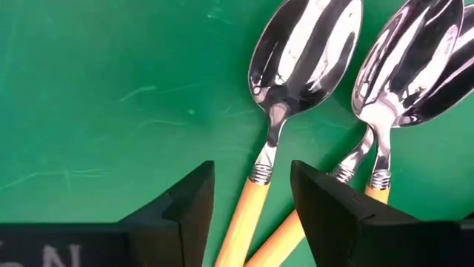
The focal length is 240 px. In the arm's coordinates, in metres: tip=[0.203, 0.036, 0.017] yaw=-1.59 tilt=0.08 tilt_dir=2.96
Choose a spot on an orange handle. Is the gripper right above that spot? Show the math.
Orange handle: at (234, 248)
Going straight down, the gripper lands at: (255, 143)
Error right in the picture ≈ -0.011 m
Error up in the picture ≈ -0.071 m
Picture right, in the arm's axes = (cos(yaw), sin(yaw)) = (cos(-1.59), sin(-1.59)) = (-0.019, -1.000)
Picture up, in the arm's axes = (-sin(yaw), cos(yaw)) = (1.000, -0.019)
Move = error right · picture right + error up · picture up = -0.011 · (-0.019, -1.000) + (-0.071) · (1.000, -0.019) = (-0.071, 0.012) m
Target = tip + move = (0.203, 0.036) + (-0.071, 0.012) = (0.132, 0.048) m
Length of the move = √((-0.071)² + 0.012²) = 0.072 m
Lined up (within 0.02 m)? 0.072 ≥ 0.02, so no
